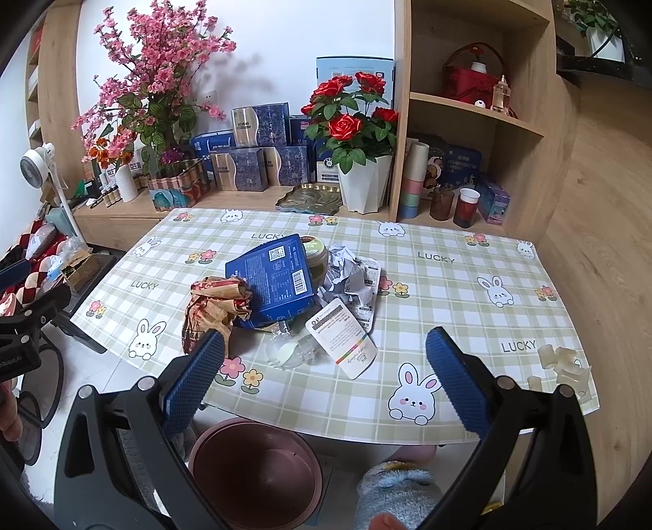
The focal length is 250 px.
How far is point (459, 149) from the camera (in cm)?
77.4
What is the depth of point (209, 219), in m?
0.707
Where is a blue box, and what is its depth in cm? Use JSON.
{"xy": [272, 277], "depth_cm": 39.8}
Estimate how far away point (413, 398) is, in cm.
30.9
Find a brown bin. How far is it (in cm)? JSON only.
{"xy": [252, 468], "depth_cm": 48.5}
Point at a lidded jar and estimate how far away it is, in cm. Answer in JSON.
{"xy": [315, 252], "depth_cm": 48.3}
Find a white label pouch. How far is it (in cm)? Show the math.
Position in the image: (343, 343)
Edges: (327, 353), (361, 325)
Apparent span = sqrt((361 - 327)^2 + (353 - 325)^2) = 44 px
Physical span: about 6.6 cm
Distance from the camera = focal length * physical span / apparent span = 250 * 6.6 / 44 = 37.5 cm
